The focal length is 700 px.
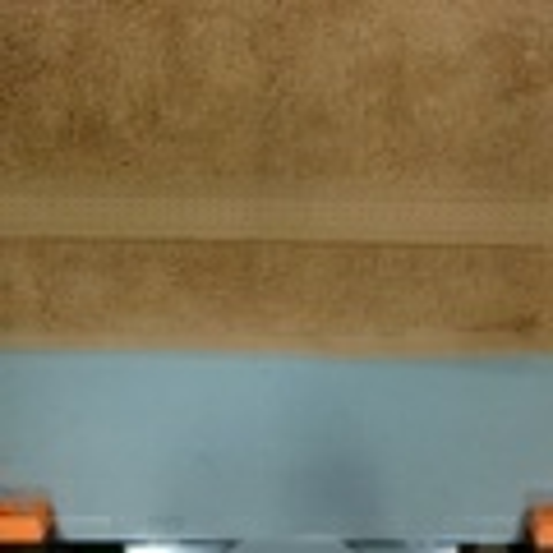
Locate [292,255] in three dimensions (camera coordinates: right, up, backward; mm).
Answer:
(-3, 20, -319)

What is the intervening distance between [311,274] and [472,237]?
0.074m

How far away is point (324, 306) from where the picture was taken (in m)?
0.329

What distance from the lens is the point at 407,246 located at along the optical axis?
31.6cm

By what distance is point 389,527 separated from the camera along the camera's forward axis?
15.13 inches

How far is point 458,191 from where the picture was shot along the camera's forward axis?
12.01 inches

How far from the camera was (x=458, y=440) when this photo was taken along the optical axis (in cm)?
36.3

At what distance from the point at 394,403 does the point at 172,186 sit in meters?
0.154

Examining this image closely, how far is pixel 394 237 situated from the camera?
0.315 metres

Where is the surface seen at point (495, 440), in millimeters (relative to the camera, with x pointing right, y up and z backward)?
(101, -73, -363)

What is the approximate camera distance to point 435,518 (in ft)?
1.250

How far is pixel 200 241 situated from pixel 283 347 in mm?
66

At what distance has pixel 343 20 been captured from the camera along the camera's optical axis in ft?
0.916

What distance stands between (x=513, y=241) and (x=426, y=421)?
10.4 cm

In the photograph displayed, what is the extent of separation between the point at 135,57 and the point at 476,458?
0.255 metres

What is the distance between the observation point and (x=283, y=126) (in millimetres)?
296

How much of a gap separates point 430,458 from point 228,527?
11.8 centimetres

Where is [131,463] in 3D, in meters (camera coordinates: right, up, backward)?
(-0.089, -0.088, -0.372)
